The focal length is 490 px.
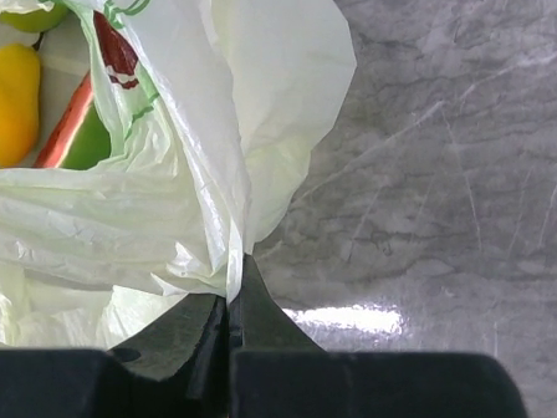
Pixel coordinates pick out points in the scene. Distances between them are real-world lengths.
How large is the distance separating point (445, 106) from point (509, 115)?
0.03 meters

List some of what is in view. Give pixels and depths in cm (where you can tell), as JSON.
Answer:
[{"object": "watermelon slice", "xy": [66, 123]}, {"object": "yellow fruit", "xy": [0, 96], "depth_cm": 30.5}, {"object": "plastic bag", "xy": [93, 220], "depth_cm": 15.3}]

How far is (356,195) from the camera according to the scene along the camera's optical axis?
0.806ft

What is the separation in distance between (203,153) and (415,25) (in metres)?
0.15

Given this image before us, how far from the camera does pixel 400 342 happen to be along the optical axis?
0.782 feet

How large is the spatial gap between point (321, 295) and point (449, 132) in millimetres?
102

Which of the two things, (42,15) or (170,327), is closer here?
(170,327)

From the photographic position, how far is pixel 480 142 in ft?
0.72

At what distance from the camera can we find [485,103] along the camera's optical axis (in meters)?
0.22

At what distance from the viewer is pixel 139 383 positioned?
0.141 ft

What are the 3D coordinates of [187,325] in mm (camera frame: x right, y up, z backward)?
(-17, -22, -90)

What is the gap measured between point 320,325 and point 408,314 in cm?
4.6

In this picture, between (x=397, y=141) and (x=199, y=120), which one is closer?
(x=199, y=120)

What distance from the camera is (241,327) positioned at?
0.293 ft

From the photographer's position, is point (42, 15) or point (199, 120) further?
point (42, 15)

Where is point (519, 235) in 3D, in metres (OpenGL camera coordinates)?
(0.103, -0.011, -0.214)

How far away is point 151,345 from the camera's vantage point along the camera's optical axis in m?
0.08

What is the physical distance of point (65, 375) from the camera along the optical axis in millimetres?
32
